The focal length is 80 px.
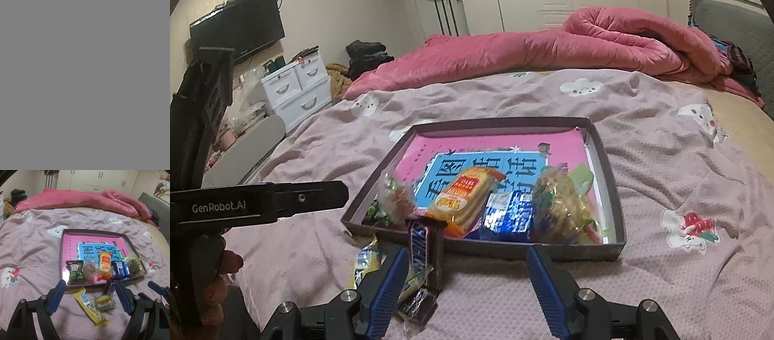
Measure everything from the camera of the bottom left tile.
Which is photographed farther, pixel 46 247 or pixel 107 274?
pixel 46 247

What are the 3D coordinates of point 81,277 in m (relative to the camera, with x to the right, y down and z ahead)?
(-0.009, 0.056, 0.198)

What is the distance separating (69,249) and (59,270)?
0.102 m

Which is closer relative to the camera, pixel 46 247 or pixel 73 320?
pixel 73 320

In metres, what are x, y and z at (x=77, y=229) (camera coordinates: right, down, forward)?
(-0.031, -0.104, 0.320)

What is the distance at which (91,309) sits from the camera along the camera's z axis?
0.152 meters

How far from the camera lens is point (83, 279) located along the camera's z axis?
0.657ft

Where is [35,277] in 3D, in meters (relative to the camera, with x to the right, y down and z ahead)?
(-0.142, 0.062, 0.191)

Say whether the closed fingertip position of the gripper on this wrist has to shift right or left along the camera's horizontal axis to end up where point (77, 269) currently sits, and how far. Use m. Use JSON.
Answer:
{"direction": "left", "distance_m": 0.030}

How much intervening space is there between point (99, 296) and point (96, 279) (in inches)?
1.91

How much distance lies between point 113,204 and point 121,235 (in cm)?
49.5

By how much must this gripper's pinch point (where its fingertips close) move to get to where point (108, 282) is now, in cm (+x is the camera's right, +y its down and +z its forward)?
(4.4, 2.3, 5.0)

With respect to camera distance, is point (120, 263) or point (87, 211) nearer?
point (120, 263)

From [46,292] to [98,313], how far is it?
134mm

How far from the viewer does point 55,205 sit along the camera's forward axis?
0.501 metres

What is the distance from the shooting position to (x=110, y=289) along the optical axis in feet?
0.583

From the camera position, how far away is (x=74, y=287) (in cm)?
18.5

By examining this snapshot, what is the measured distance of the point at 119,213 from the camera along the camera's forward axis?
70.0cm

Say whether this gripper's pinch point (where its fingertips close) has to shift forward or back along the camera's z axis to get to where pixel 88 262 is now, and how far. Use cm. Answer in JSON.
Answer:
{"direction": "forward", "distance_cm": 7.5}

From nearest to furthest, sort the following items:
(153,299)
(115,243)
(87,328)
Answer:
1. (87,328)
2. (153,299)
3. (115,243)

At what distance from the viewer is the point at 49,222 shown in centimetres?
35.1

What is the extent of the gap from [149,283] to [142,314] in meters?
0.161

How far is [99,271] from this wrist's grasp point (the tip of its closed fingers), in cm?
7.5

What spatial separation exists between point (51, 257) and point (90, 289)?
154 mm

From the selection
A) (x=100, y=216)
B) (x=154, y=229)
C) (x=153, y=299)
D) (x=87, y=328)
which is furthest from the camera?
(x=154, y=229)

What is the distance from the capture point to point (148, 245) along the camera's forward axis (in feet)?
1.233

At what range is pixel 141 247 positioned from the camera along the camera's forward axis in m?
0.350
